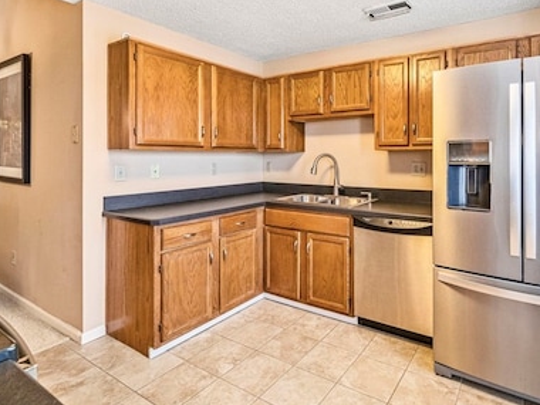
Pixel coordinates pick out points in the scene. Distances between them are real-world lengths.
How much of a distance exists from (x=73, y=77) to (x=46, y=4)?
77 cm

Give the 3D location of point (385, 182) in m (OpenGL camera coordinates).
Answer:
(1.12, 0.20, -2.98)

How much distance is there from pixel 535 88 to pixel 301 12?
67.4 inches

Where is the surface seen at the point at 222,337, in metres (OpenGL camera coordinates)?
(-0.29, -0.95, -2.68)

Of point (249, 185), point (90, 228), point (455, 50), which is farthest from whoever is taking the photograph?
point (249, 185)

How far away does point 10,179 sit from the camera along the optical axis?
137 inches

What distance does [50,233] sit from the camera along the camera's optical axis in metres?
2.98

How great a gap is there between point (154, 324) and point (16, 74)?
2.53 meters

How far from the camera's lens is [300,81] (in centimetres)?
316

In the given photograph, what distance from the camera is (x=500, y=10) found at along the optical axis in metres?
2.04

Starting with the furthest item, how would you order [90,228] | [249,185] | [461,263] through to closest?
1. [249,185]
2. [90,228]
3. [461,263]

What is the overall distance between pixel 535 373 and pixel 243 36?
3210 mm

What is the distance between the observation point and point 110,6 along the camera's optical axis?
2.54 m

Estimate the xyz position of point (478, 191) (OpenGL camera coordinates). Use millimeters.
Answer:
(1230, 66, -1754)

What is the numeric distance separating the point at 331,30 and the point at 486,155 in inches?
69.1

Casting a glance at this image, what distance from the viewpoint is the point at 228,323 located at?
9.49 ft

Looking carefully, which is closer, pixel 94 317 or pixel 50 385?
pixel 50 385

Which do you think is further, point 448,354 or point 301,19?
point 301,19

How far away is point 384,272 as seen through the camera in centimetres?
243

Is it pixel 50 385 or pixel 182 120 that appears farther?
pixel 182 120

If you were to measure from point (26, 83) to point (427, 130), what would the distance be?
10.9 feet

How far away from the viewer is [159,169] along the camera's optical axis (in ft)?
10.0

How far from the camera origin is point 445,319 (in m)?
1.93
